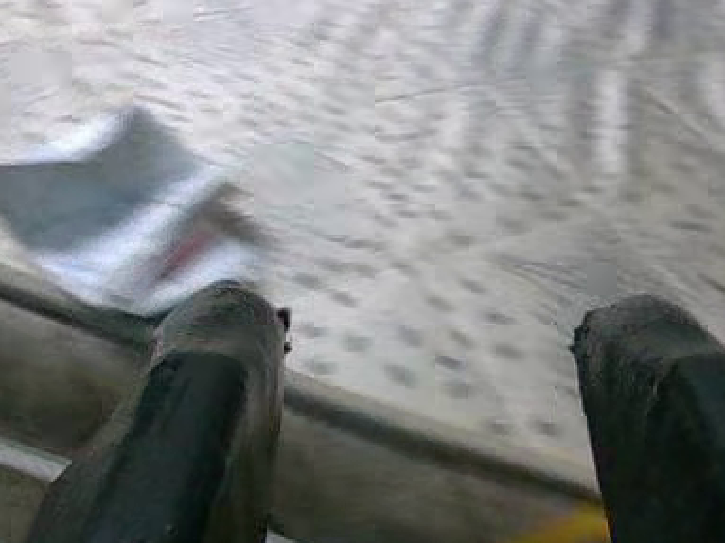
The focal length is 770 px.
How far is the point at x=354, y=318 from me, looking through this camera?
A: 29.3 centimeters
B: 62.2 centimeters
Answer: A
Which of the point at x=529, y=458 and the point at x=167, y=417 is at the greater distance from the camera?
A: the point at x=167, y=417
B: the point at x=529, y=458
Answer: B
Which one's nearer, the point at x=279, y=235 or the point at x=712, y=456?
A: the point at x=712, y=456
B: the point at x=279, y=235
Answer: A
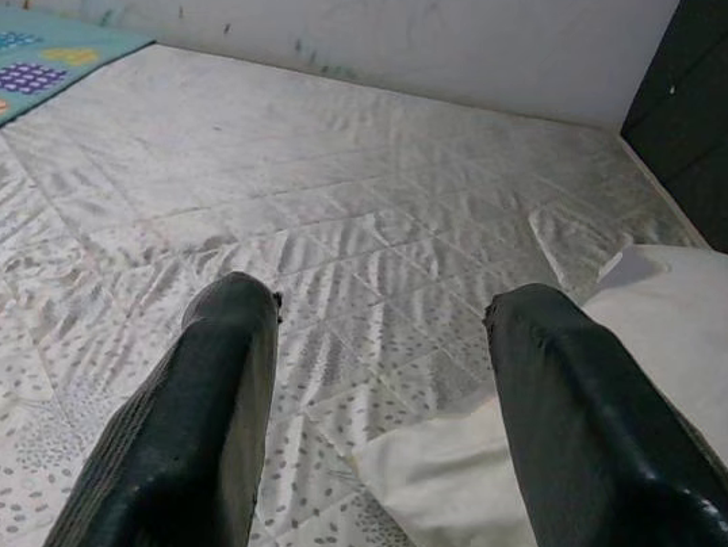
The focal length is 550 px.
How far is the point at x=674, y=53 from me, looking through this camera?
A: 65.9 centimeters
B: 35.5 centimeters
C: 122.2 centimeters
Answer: C
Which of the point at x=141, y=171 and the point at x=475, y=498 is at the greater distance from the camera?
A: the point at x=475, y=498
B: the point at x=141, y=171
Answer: B
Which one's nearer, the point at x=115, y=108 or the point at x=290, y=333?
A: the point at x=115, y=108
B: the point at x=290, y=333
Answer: B
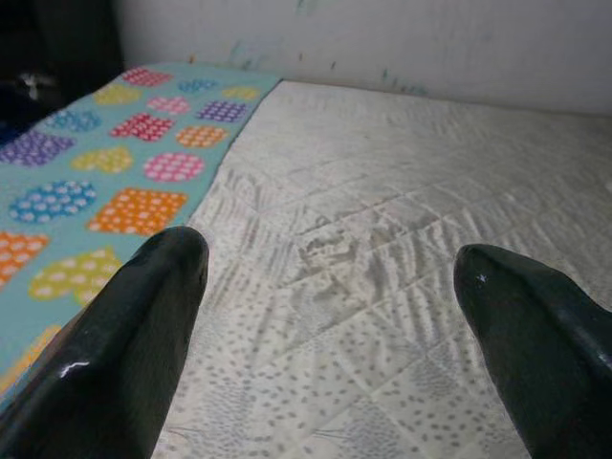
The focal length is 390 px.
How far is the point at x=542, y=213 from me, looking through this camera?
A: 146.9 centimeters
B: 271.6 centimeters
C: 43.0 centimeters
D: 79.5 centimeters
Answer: D
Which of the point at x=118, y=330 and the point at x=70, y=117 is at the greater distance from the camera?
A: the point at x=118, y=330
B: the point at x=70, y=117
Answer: B
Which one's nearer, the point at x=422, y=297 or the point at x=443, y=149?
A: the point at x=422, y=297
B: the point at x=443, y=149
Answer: A
